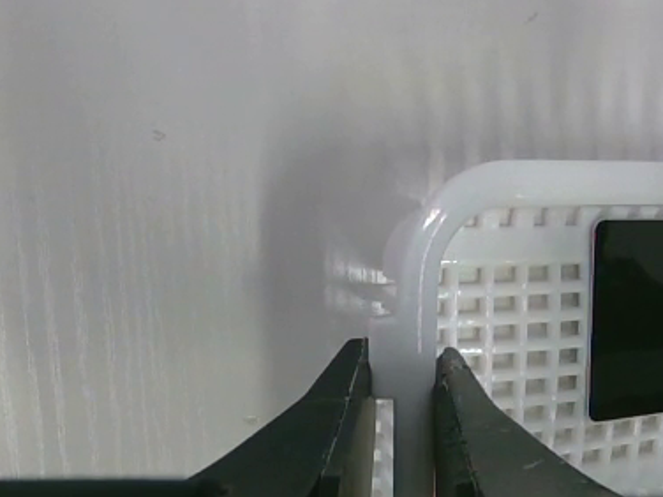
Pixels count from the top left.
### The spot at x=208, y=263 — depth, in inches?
6 in

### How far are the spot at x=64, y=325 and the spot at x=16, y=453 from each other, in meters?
0.03 m

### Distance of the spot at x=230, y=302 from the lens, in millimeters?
149 mm

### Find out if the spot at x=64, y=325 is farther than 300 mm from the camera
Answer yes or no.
no

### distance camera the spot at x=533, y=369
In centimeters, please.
17 cm

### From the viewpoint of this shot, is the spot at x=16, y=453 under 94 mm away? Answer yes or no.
no

